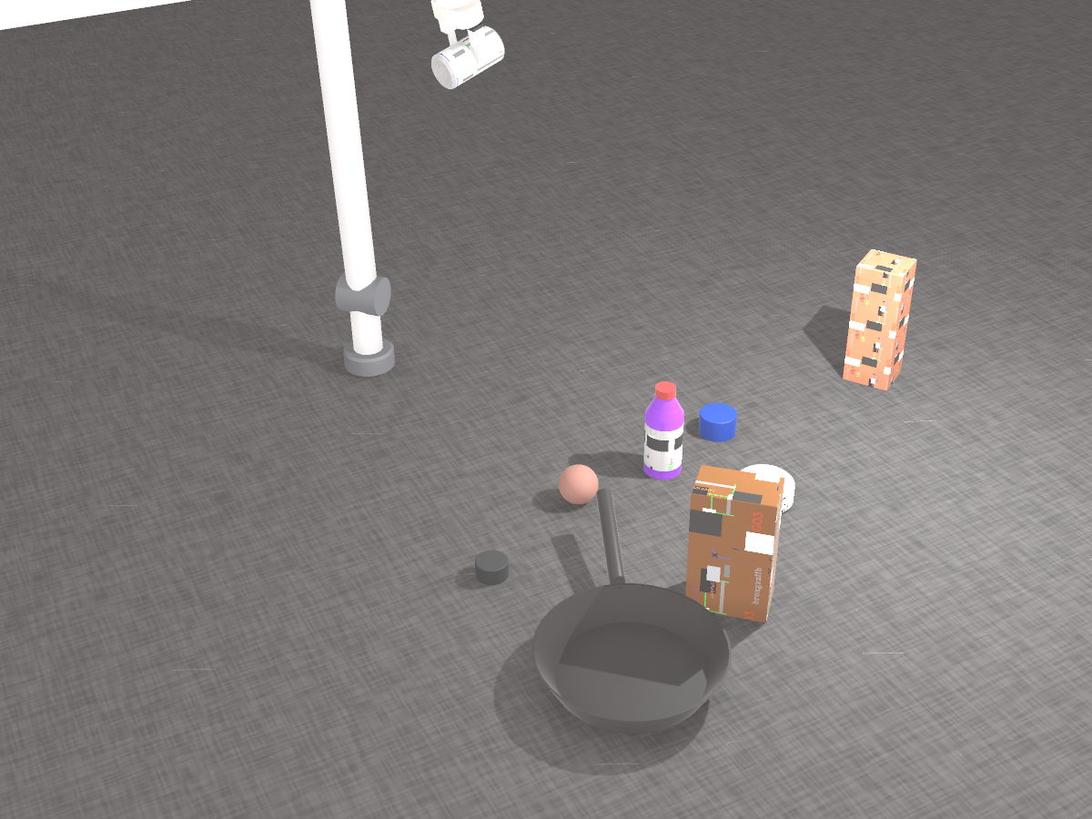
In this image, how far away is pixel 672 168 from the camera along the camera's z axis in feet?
9.813

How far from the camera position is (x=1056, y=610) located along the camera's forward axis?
71.30 inches

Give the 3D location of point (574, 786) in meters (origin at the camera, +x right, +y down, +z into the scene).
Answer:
(0.032, 0.421, 1.575)

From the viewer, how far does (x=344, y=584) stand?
1.870 m

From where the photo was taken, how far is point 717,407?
2154 millimetres

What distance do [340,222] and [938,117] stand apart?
1641 mm

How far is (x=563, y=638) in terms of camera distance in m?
1.760

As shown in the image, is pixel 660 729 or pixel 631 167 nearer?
pixel 660 729

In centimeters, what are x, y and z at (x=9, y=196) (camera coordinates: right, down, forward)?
(-110.9, -44.1, 291.5)

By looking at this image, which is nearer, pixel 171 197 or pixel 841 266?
pixel 841 266

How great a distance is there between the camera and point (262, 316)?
97.61 inches

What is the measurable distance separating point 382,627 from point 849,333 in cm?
90.7

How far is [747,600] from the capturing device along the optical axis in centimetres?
178.5

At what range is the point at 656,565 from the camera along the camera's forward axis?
6.218 ft

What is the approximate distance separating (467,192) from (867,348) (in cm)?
101.3

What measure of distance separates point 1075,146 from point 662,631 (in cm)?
183.6

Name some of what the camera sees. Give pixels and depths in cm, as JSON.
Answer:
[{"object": "ball", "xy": [578, 484], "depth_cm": 197.5}, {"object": "box", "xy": [879, 318], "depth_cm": 219.4}]

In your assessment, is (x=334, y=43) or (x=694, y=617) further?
(x=334, y=43)
